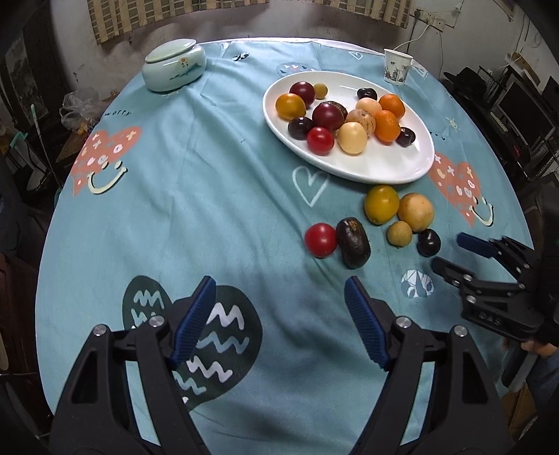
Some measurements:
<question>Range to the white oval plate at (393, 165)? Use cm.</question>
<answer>The camera is separated from the white oval plate at (393, 165) by 25.0 centimeters.</answer>
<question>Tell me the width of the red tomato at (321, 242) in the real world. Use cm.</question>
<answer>The true width of the red tomato at (321, 242) is 3.0 centimeters.</answer>
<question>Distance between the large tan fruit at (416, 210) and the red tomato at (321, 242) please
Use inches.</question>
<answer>The direct distance between the large tan fruit at (416, 210) and the red tomato at (321, 242) works out to 4.5 inches.</answer>
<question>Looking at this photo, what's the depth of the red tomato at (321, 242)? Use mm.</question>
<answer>The red tomato at (321, 242) lies at roughly 183 millimeters from the camera.</answer>
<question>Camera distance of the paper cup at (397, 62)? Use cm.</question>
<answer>The camera is separated from the paper cup at (397, 62) by 32.8 centimeters.</answer>
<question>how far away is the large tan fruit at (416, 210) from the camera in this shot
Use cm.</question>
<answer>The camera sees the large tan fruit at (416, 210) at a depth of 19.7 centimeters.</answer>
